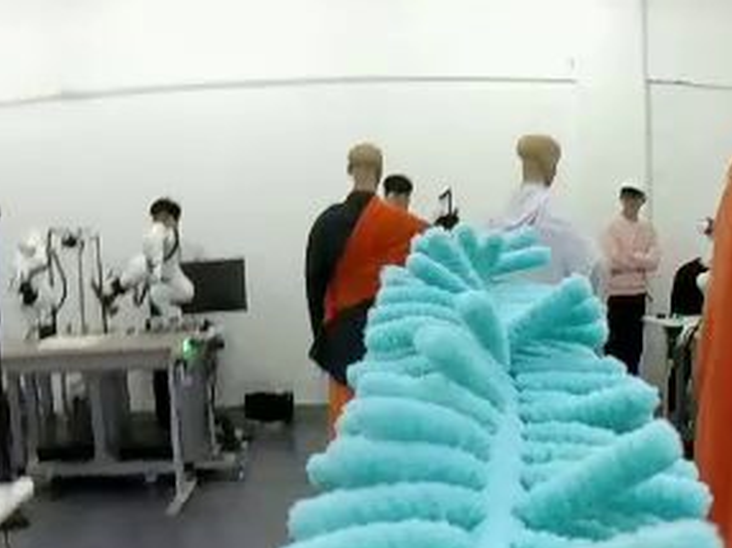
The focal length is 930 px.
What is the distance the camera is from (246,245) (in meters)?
6.101

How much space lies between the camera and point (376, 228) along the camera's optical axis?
3.376 m

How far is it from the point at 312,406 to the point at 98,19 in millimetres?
3052

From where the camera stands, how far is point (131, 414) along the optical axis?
17.018 ft

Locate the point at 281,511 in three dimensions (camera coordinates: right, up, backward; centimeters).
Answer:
(-40.4, -110.6, -422.8)

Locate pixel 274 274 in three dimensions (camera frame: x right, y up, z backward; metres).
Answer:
(-0.608, 0.007, -6.112)

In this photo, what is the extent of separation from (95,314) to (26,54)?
2250 millimetres

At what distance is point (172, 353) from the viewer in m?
4.218

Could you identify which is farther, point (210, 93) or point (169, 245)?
point (210, 93)

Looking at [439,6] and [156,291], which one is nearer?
[156,291]

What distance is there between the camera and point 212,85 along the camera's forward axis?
6.024m

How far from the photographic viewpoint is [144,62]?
6.037m

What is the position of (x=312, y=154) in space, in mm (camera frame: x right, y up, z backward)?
(-354, 791, -6036)

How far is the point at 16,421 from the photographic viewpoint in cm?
483.4

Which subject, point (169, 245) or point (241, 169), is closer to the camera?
point (169, 245)

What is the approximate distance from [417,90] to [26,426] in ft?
10.473

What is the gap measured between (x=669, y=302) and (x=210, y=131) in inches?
128.30

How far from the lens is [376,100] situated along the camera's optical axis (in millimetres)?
5986

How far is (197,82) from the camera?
19.778ft

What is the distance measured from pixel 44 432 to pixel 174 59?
2602mm

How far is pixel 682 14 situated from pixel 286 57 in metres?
2.656
